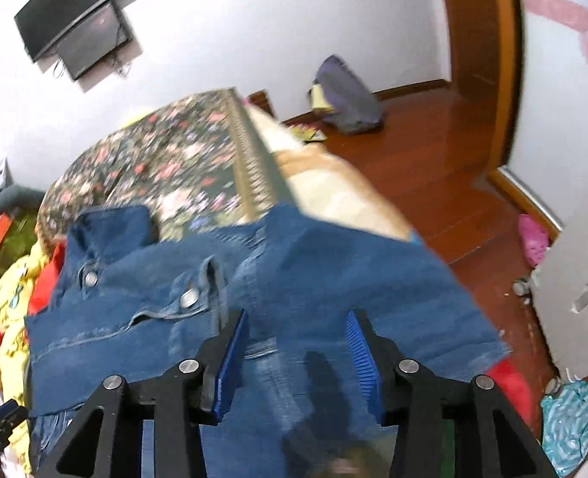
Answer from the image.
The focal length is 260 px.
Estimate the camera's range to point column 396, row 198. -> 986 mm
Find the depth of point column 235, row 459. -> 121 mm
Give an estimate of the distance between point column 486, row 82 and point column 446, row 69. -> 386 mm
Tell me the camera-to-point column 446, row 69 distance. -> 1398 mm
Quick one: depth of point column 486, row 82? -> 1119 mm
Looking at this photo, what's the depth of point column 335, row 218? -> 275 mm
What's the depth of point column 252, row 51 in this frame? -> 1146 mm
